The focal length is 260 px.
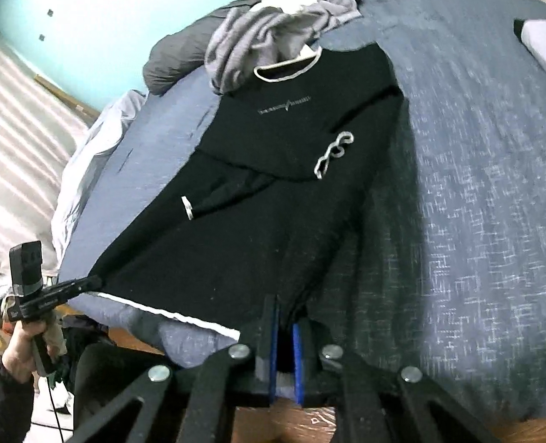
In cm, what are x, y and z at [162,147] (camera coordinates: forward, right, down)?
(74.6, -35.7, -24.2)

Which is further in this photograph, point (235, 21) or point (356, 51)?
point (235, 21)

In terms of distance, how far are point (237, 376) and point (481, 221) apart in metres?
0.24

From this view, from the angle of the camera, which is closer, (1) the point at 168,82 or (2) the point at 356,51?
(2) the point at 356,51

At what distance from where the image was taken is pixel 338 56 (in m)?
0.43

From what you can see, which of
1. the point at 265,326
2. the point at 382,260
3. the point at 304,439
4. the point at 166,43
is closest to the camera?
the point at 265,326

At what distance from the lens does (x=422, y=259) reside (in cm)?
20.0

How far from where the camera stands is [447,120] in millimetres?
256

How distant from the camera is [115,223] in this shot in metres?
0.68

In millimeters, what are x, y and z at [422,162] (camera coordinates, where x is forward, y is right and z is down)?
(250, 170, -70)

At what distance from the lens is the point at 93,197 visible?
3.242 feet

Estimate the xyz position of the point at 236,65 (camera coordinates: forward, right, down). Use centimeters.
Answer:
(55.1, -9.5, -39.3)

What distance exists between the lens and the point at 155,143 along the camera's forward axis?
0.81 m

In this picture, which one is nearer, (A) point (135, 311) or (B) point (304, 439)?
(A) point (135, 311)

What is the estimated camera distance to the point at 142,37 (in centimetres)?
111.5

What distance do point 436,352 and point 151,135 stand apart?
3.476ft

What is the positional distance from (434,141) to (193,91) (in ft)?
2.98

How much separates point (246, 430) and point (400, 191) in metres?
0.81

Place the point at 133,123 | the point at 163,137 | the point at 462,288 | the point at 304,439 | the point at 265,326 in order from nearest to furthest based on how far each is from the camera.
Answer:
the point at 265,326, the point at 462,288, the point at 304,439, the point at 163,137, the point at 133,123

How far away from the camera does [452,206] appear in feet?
0.67

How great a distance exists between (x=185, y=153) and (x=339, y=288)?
0.54 meters

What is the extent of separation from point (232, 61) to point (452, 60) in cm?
49.4

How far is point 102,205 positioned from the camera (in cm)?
83.7
